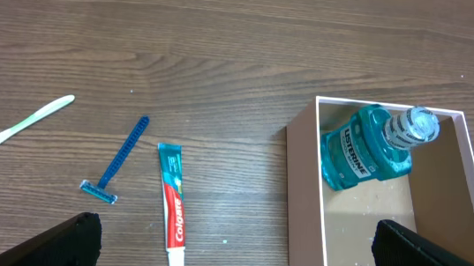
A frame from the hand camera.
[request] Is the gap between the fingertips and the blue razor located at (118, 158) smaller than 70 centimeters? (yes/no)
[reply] yes
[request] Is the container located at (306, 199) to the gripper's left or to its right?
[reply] right
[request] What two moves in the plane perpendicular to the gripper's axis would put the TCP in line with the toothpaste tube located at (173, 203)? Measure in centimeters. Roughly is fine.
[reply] left: 7 centimeters and down: 15 centimeters
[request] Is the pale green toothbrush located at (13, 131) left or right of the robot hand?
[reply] left
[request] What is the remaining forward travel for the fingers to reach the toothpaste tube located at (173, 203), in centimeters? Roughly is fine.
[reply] 19 centimeters
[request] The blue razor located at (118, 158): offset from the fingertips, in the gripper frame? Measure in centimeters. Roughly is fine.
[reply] left: 15 centimeters, down: 12 centimeters and forward: 23 centimeters
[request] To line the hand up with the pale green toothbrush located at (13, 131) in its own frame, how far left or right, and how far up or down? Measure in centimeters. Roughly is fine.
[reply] left: 27 centimeters and down: 8 centimeters
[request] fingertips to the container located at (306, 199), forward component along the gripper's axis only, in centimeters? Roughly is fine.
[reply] 17 centimeters
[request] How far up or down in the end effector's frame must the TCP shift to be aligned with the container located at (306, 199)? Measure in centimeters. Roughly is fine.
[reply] down: 13 centimeters
